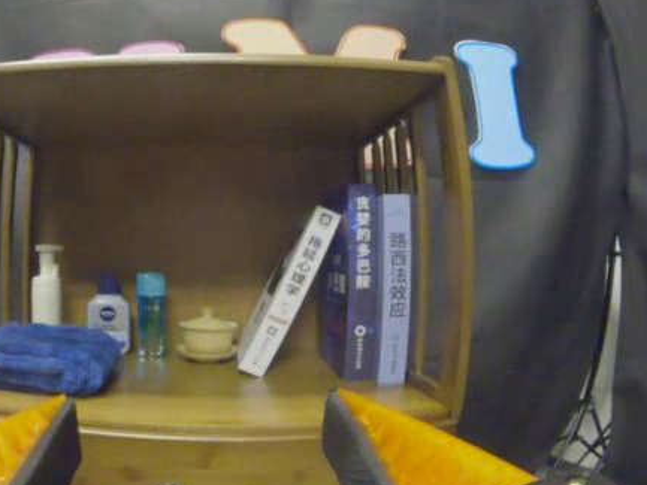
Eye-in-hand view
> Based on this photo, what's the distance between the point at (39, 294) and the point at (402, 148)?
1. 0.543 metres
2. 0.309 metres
1
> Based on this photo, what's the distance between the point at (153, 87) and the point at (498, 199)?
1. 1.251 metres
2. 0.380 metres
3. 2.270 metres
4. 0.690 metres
4
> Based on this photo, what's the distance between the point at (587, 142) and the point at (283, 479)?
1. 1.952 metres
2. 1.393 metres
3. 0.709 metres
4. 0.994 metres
4
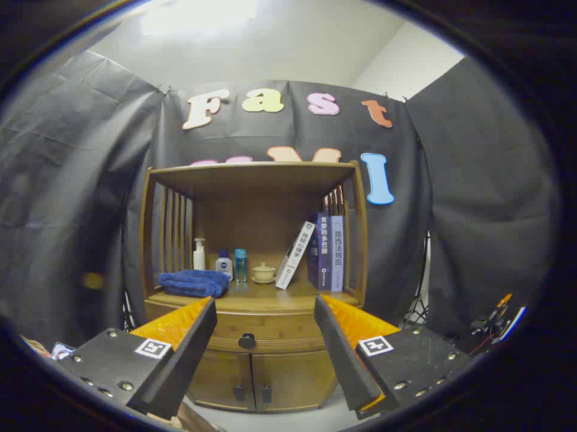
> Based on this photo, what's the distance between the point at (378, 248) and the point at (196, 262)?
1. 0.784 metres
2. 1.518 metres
1
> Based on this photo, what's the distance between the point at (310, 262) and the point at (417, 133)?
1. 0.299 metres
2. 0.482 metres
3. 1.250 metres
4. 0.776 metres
3
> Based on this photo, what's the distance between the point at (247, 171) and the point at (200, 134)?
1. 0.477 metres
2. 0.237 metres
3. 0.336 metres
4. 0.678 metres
4
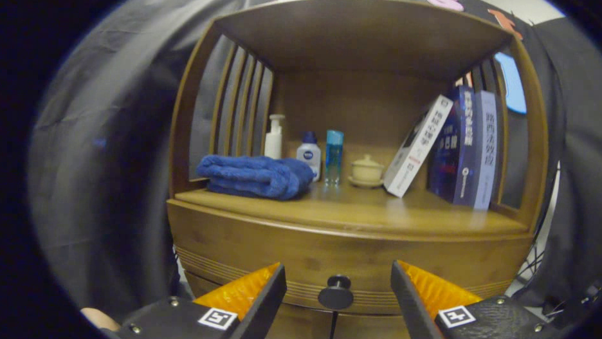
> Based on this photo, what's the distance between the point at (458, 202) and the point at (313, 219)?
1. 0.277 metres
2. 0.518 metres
1
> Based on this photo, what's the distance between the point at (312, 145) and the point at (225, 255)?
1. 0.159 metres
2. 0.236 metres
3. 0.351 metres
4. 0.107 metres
3
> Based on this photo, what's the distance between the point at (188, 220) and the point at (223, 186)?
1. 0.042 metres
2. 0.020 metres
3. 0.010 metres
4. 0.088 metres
4
